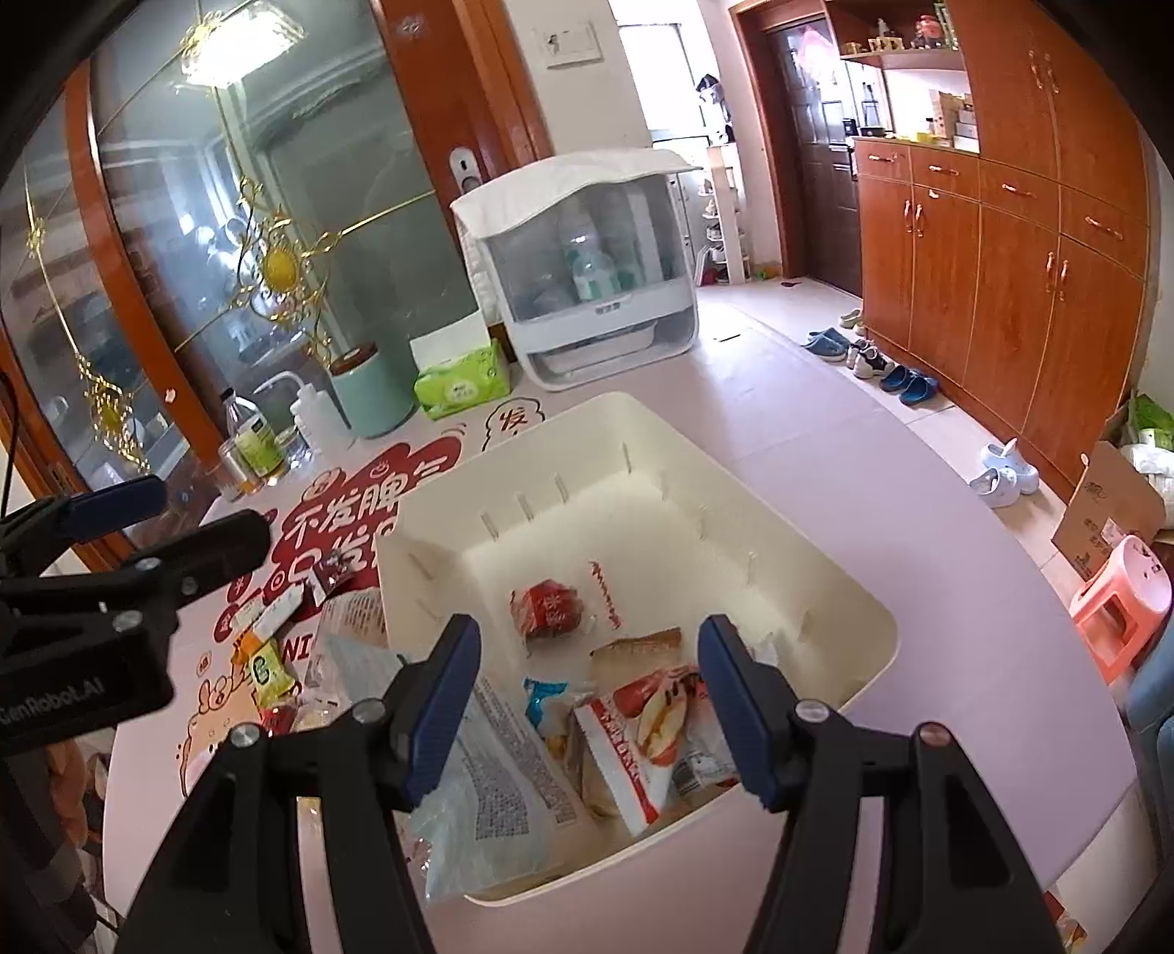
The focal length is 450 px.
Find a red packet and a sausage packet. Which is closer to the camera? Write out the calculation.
Red packet: pixel (547, 606), depth ≈ 30.4 cm
Sausage packet: pixel (646, 734), depth ≈ 20.2 cm
Depths: 20.2 < 30.4
Closer: sausage packet
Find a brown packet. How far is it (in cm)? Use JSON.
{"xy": [639, 646], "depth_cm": 28.3}
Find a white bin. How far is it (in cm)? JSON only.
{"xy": [844, 588], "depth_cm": 20.0}
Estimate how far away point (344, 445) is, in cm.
66.2
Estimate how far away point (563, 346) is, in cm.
54.2
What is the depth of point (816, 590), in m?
0.226
